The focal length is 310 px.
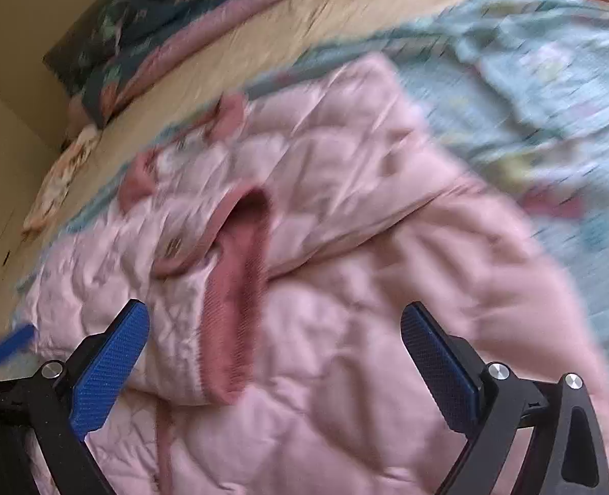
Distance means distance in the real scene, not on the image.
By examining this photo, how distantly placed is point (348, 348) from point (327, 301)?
35 mm

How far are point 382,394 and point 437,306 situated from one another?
5.3 centimetres

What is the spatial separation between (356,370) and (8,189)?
2.707 metres

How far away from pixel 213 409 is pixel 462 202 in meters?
0.204

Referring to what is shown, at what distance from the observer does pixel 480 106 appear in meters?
0.241

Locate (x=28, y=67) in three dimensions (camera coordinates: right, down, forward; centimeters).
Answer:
(-214.1, -135.9, 139.7)

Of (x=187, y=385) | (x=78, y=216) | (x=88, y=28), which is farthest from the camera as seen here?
(x=88, y=28)

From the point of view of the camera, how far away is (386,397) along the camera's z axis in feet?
0.456

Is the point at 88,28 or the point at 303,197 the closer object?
the point at 303,197

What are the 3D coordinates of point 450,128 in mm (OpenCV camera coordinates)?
(134, -103, 245)

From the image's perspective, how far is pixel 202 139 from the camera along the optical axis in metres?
0.399

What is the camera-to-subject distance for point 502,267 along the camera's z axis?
0.145 meters

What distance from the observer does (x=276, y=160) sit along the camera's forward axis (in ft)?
0.821

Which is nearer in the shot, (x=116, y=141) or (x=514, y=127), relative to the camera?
(x=514, y=127)

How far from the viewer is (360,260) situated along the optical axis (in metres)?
0.195

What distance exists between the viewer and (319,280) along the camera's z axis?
0.201m

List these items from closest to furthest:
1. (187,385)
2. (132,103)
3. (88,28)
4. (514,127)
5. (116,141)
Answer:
(187,385) → (514,127) → (116,141) → (132,103) → (88,28)

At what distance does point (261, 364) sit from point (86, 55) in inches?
63.70

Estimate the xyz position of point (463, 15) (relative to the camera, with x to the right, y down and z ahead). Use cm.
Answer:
(24.6, -32.7, 31.7)

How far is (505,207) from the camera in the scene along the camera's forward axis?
0.175 m

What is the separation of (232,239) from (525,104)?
0.281 metres

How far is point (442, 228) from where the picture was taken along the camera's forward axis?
0.173m

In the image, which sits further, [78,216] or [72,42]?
[72,42]
